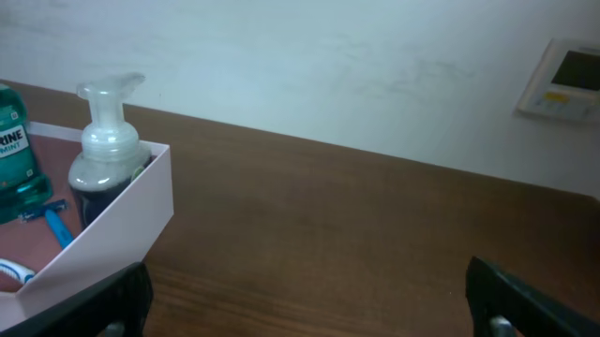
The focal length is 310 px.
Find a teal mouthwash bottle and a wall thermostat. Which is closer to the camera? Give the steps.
Teal mouthwash bottle: at (25, 190), depth ≈ 32.3 cm
Wall thermostat: at (561, 96), depth ≈ 53.2 cm
Depths: 32.3 < 53.2
Closer to the camera: teal mouthwash bottle
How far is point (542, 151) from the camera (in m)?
0.590
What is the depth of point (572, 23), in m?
0.489
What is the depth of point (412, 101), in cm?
57.8
